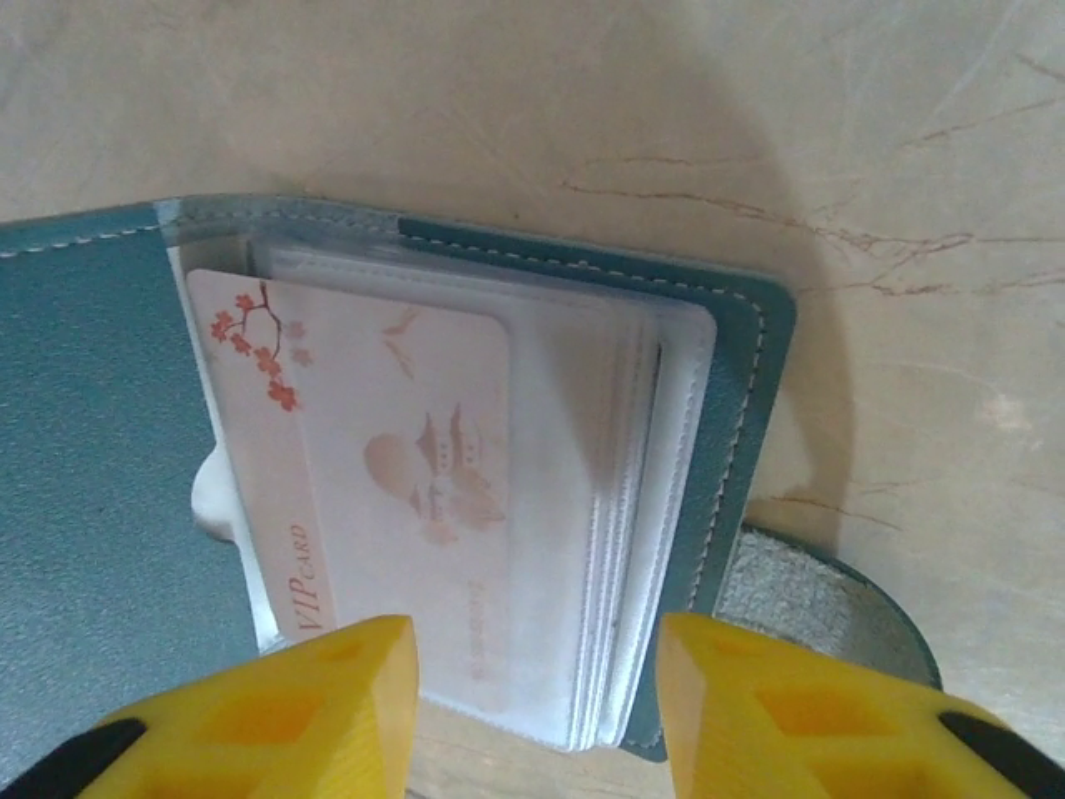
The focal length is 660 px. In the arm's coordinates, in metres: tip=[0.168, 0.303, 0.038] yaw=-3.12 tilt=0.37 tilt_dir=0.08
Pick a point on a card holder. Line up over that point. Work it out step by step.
Card holder: pixel (100, 433)
Going straight down, the gripper lands at: (570, 573)
Gap right in the image ≈ -0.072 m
Gap up in the image ≈ 0.024 m
Image right, in the arm's axes = (cos(yaw), sin(yaw)) = (cos(-3.12), sin(-3.12)) = (-1.000, -0.022)
Image up, in the arm's axes = (-sin(yaw), cos(yaw)) = (0.022, -1.000)
Move = gap right × image right + gap up × image up = -0.072 × (-1.000, -0.022) + 0.024 × (0.022, -1.000) = (0.073, -0.022) m
Target = tip + move = (0.168, 0.303) + (0.073, -0.022) = (0.241, 0.281) m
Distance to move = √(0.073² + (-0.022)²) = 0.076 m
Already lined up (within 0.02 m)? 0.076 ≥ 0.02, so no
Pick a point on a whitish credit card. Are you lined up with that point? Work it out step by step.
Whitish credit card: pixel (383, 466)
Going straight down, the gripper lands at: (570, 573)
Gap right in the image ≈ -0.033 m
Gap up in the image ≈ 0.015 m
Image right, in the arm's axes = (cos(yaw), sin(yaw)) = (cos(-3.12), sin(-3.12)) = (-1.000, -0.022)
Image up, in the arm's axes = (-sin(yaw), cos(yaw)) = (0.022, -1.000)
Move = gap right × image right + gap up × image up = -0.033 × (-1.000, -0.022) + 0.015 × (0.022, -1.000) = (0.033, -0.014) m
Target = tip + move = (0.168, 0.303) + (0.033, -0.014) = (0.201, 0.289) m
Distance to move = √(0.033² + (-0.014)²) = 0.036 m
Lined up (within 0.02 m)? 0.036 ≥ 0.02, so no
